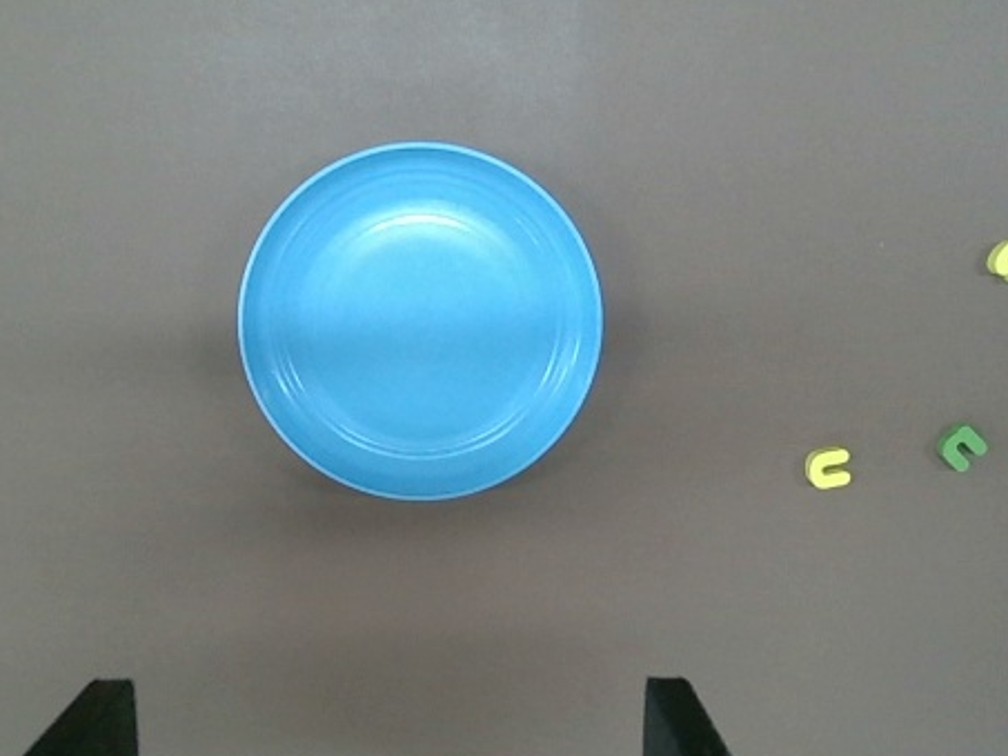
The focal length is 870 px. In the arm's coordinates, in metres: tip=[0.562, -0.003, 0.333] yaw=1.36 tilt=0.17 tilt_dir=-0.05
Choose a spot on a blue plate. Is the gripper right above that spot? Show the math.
Blue plate: pixel (423, 312)
Going straight down, the gripper lands at: (411, 333)
Error right in the picture ≈ 0.007 m
Error up in the picture ≈ 0.012 m
Picture right, in the arm's axes = (cos(yaw), sin(yaw)) = (cos(1.36), sin(1.36)) = (0.209, 0.978)
Picture up, in the arm's axes = (-sin(yaw), cos(yaw)) = (-0.978, 0.209)
Move = error right × picture right + error up × picture up = 0.007 × (0.209, 0.978) + 0.012 × (-0.978, 0.209) = (-0.010, 0.009) m
New position = tip + move = (0.562, -0.003) + (-0.010, 0.009) = (0.552, 0.006) m
Distance to move = √((-0.010)² + 0.009²) = 0.013 m
Lined up (within 0.02 m)? 0.013 < 0.02, so yes
